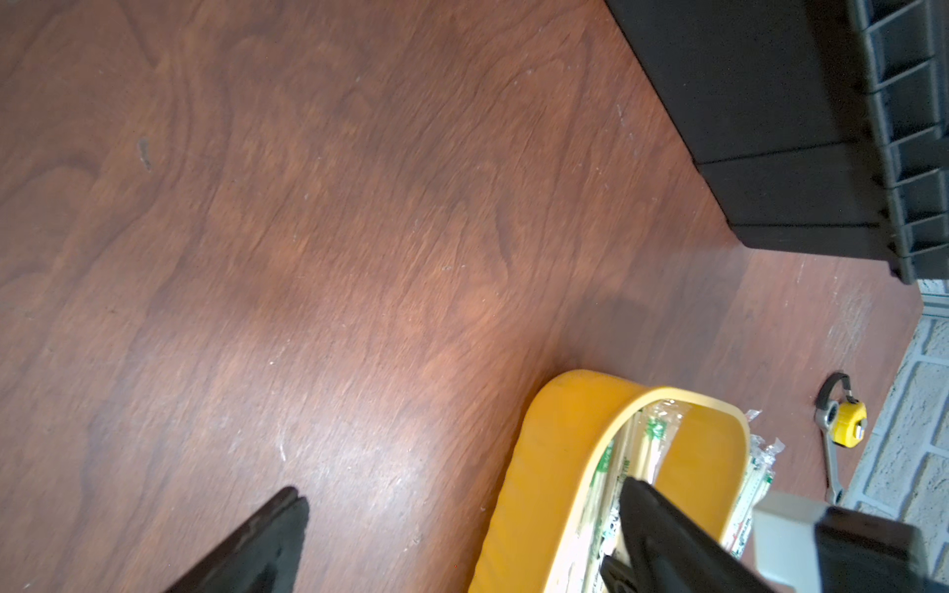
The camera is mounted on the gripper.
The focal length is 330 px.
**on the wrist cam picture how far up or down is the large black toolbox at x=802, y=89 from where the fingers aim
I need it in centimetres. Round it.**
About 10 cm up.

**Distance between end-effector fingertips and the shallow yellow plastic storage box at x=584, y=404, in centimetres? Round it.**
Around 11 cm to the shallow yellow plastic storage box at x=584, y=404.

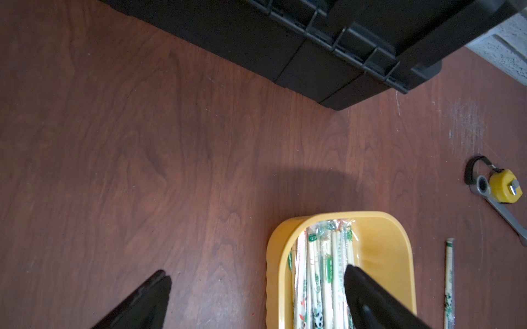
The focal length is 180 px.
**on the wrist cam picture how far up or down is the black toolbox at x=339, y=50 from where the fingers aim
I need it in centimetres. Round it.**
About 10 cm up.

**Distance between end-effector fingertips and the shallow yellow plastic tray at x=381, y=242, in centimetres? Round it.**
Around 20 cm to the shallow yellow plastic tray at x=381, y=242.

